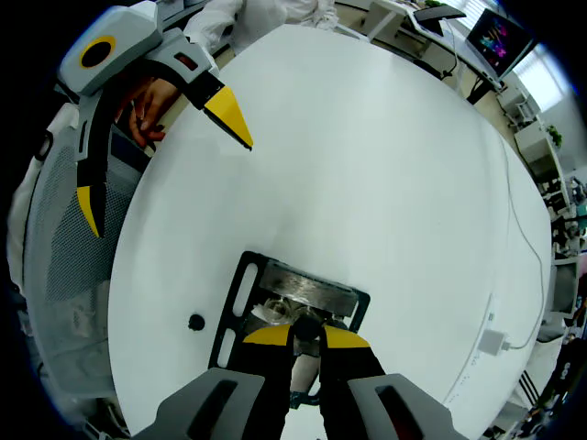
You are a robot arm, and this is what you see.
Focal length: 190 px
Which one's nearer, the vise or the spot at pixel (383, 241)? When the vise and the spot at pixel (383, 241) are compared by distance to the camera, the closer is the vise.
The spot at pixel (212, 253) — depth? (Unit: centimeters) Seen from the camera, the spot at pixel (212, 253) lies at a depth of 18.2 centimetres.
